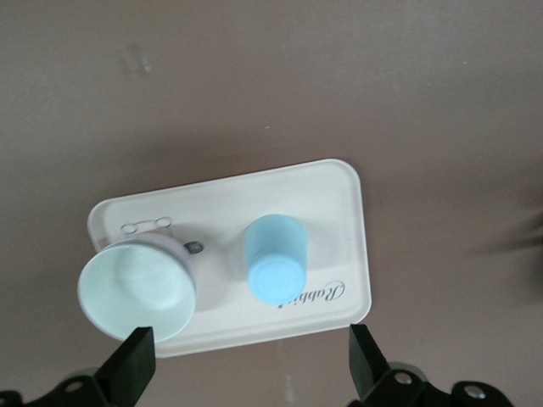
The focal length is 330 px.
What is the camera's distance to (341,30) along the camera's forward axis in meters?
0.316

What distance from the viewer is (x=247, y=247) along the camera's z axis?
35.0 cm

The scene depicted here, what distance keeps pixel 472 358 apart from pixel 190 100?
1.638 feet

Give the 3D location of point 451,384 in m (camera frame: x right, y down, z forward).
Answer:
(0.257, 0.257, 0.472)

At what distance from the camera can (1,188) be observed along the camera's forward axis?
0.358 metres

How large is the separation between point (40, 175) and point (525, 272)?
0.589 metres

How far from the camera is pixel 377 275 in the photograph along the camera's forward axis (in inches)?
16.10

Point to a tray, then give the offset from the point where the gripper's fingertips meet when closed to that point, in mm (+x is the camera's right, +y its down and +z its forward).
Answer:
[246, 324], offset (-26, 90, 261)

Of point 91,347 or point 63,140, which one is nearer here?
point 63,140

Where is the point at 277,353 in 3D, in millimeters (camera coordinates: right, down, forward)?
(4, 198, 443)

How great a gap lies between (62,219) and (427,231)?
42.5 centimetres

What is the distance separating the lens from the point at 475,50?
1.069ft

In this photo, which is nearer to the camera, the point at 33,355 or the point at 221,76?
the point at 221,76

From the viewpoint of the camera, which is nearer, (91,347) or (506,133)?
(506,133)

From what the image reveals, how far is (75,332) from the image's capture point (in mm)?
424

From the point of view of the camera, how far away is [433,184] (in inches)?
14.62

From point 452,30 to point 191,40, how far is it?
255 mm

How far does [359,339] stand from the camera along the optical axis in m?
0.133
